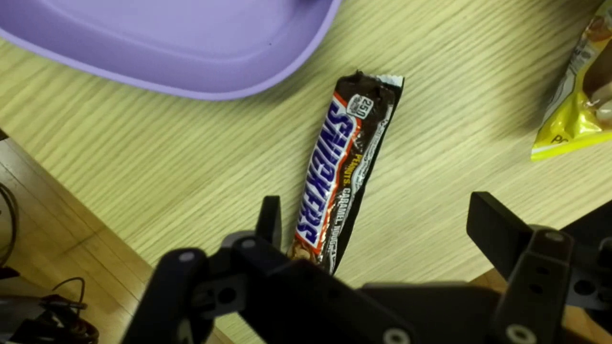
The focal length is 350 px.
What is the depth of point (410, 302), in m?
0.09
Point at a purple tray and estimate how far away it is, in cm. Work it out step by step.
Pixel: (205, 93)
Opposite edges: (27, 50), (314, 50)
Apparent span = 314 - 27 = 287 px
True span ≈ 12.7 cm
Distance = focal length * true span / apparent span = 350 * 12.7 / 287 = 15.5 cm
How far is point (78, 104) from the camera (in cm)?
19.3
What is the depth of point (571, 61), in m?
0.19
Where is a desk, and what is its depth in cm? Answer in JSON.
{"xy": [444, 120], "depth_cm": 20.4}
